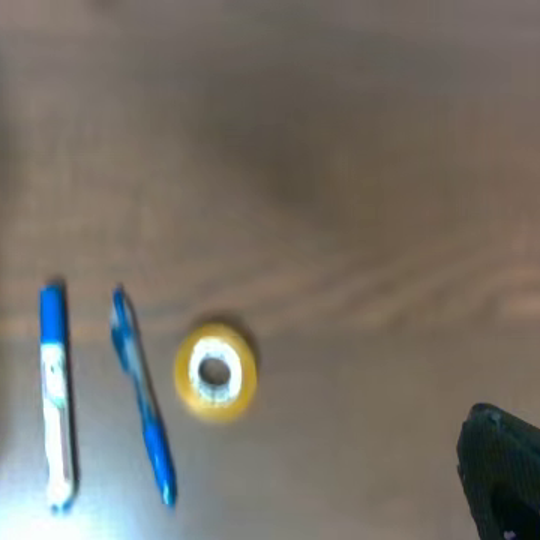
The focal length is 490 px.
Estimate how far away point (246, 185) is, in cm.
35.3
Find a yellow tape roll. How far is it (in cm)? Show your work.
Pixel: (215, 372)
Edges: (215, 323), (215, 420)
Size in the image = 420 - 323 = 97 px
Actual size: about 6.3 cm
Distance from the camera = focal length * actual size / size in the image = 490 * 6.3 / 97 = 31.8 cm
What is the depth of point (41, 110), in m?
0.351
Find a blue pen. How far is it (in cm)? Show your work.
Pixel: (125, 335)
Edges: (113, 294), (173, 505)
Size in the image = sqrt((173 - 113)^2 + (505 - 294)^2) = 219 px
Actual size: about 14.1 cm
Distance from the camera = focal length * actual size / size in the image = 490 * 14.1 / 219 = 31.5 cm
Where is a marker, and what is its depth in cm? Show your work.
Pixel: (54, 384)
Edges: (51, 285), (62, 510)
Size in the image = sqrt((62 - 51)^2 + (510 - 285)^2) = 225 px
Actual size: about 14.1 cm
Distance from the camera = focal length * actual size / size in the image = 490 * 14.1 / 225 = 30.7 cm
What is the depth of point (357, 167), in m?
0.361
